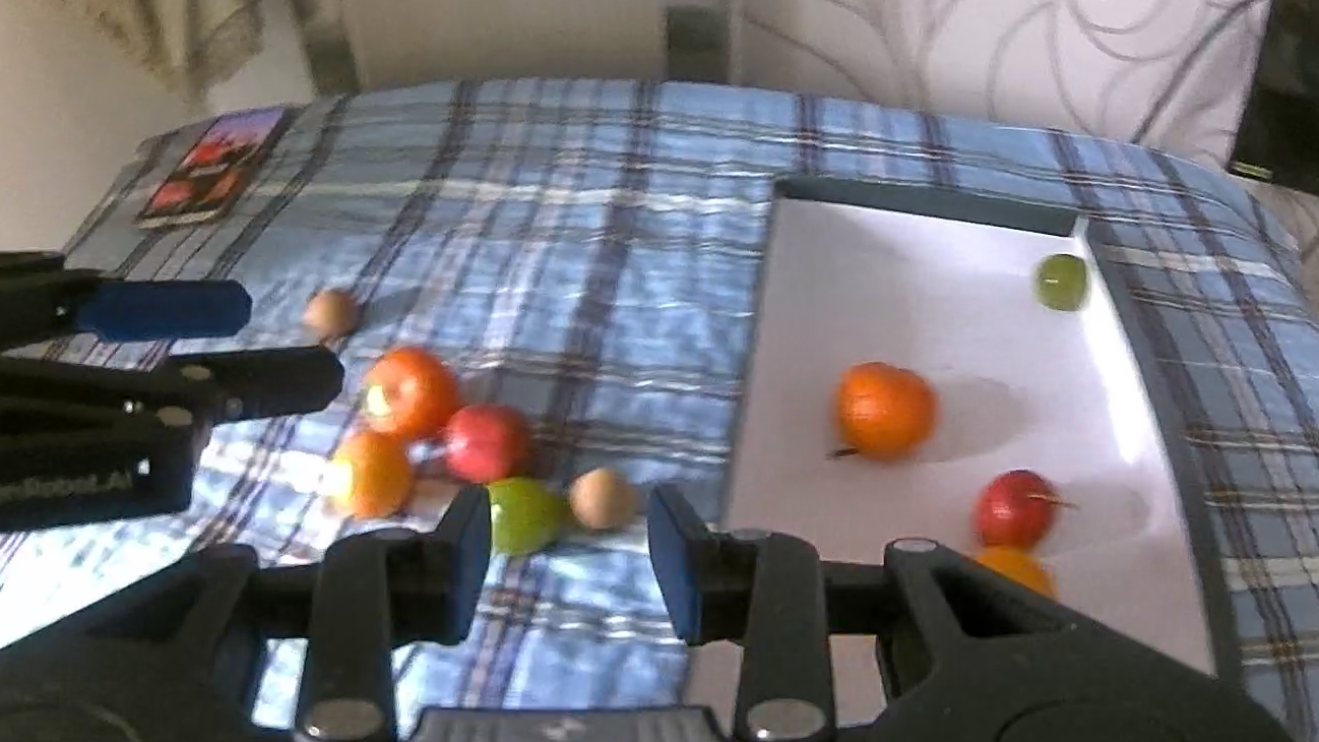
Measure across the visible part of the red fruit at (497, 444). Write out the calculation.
Real size ≈ 3.1 cm
Endpoints: (445, 444), (529, 444)
Size in pixels = 529 - 445 = 84 px
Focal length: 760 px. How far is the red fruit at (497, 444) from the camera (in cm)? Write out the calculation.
Depth = focal length · real size / size in pixels = 760 · 3.1 / 84 = 28.0 cm
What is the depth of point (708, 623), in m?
0.091
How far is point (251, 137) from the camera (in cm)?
54.7
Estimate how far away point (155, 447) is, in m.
0.142
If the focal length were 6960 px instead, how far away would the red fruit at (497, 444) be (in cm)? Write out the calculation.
Depth = focal length · real size / size in pixels = 6960 · 3.1 / 84 = 256.9 cm
